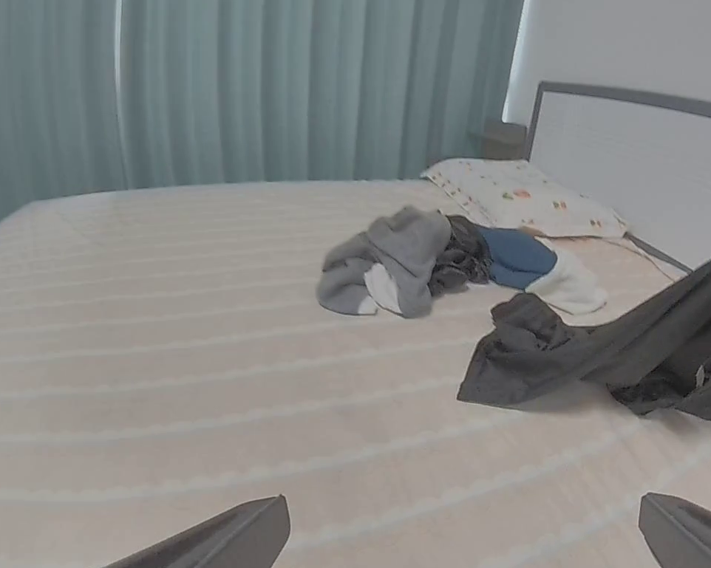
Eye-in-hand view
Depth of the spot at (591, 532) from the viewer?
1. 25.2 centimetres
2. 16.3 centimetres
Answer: 1
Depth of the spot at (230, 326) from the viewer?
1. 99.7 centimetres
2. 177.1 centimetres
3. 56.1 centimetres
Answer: 3
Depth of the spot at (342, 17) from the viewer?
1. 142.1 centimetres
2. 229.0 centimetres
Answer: 1
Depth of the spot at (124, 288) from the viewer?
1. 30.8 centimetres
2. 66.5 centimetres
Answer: 2
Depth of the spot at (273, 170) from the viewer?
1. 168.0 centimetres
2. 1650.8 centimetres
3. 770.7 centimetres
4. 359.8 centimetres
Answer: 1
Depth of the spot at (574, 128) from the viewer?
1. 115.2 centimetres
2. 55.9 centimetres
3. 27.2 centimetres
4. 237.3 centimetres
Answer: 1
